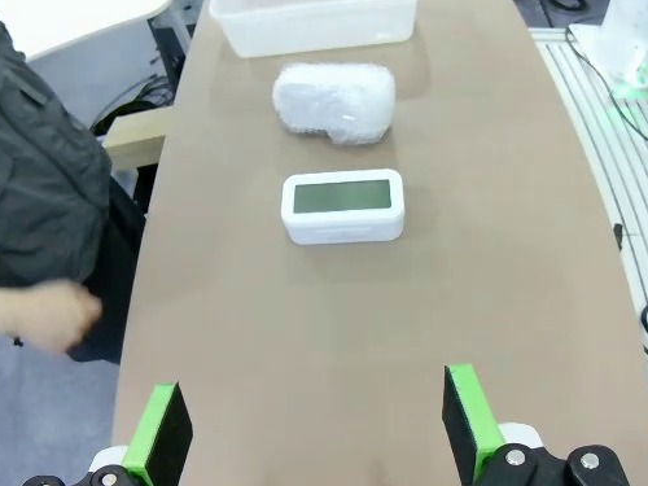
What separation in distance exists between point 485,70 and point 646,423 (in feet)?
1.754

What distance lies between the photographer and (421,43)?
0.705 meters

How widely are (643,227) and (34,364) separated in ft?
6.202

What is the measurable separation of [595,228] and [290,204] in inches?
14.57

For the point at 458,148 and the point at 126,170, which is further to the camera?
the point at 126,170

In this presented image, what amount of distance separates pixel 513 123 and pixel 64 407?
5.265 ft

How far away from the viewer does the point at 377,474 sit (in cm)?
41.6

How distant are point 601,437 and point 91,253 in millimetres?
719

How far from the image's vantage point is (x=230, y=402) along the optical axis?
470 millimetres

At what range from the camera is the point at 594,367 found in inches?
17.05

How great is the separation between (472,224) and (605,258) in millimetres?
171

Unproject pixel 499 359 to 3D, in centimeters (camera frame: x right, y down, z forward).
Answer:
(18.3, 12.0, 45.6)

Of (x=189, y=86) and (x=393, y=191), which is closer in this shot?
(x=393, y=191)

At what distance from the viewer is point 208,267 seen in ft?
1.817

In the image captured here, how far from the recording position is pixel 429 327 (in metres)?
0.484

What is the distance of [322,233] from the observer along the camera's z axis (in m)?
0.530

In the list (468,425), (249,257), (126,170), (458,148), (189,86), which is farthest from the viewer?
(126,170)

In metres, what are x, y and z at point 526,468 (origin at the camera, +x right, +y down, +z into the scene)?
(0.045, 0.049, 0.088)

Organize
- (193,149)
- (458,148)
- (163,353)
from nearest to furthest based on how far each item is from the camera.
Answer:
1. (163,353)
2. (458,148)
3. (193,149)

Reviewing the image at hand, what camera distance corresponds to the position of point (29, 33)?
1.036 meters

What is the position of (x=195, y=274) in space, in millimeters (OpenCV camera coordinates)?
(-155, 37, 552)

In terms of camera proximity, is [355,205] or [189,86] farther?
[189,86]

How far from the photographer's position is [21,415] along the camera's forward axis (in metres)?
1.407
